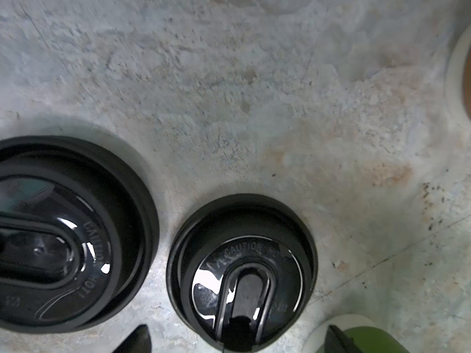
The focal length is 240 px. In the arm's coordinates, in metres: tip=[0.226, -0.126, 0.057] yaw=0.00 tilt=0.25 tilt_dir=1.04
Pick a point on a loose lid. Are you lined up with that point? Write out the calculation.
Loose lid: at (242, 273)
Spot straight below the gripper: (227, 293)
Gap right in the picture ≈ 0.008 m
Gap up in the picture ≈ 0.010 m
Picture right, in the arm's axes = (cos(yaw), sin(yaw)) = (cos(0.00), sin(0.00)) = (1.000, 0.000)
Picture up, in the arm's axes = (-sin(yaw), cos(yaw)) = (0.000, 1.000)
Move = gap right × picture right + gap up × picture up = 0.008 × (1.000, 0.000) + 0.010 × (0.000, 1.000) = (0.008, 0.010) m
Goal = tip + move = (0.226, -0.126) + (0.008, 0.010) = (0.234, -0.116) m
Length of the move = √(0.008² + 0.010²) = 0.013 m
Lined up (within 0.02 m)? 0.013 < 0.02, so yes
